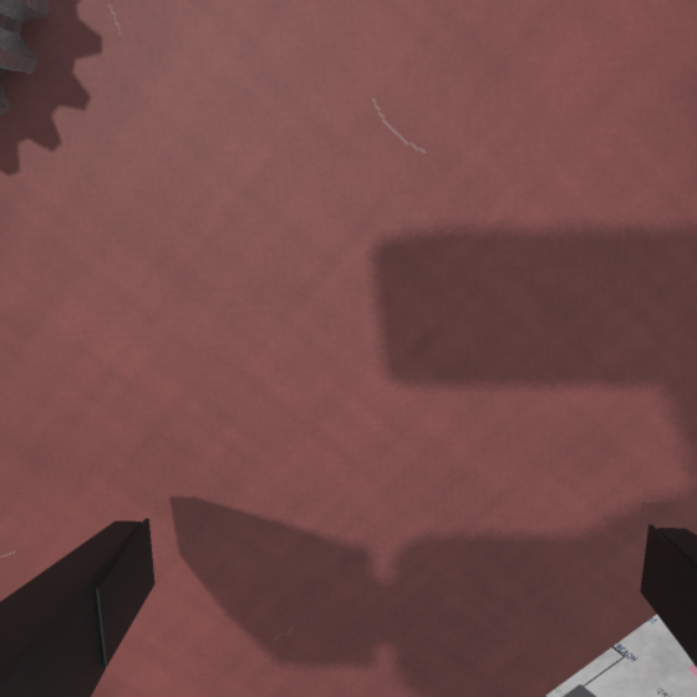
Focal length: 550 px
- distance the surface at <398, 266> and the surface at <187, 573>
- 0.076 meters.
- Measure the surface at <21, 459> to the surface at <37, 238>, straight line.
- 0.044 meters.
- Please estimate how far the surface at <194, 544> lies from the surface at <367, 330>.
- 0.057 meters.
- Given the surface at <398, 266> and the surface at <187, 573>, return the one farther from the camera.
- The surface at <187, 573>.
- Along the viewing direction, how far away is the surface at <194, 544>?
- 0.111 meters.
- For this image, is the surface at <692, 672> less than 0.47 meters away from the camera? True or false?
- False.
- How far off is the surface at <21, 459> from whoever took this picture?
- 0.106 meters.
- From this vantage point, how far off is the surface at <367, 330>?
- 0.096 meters.
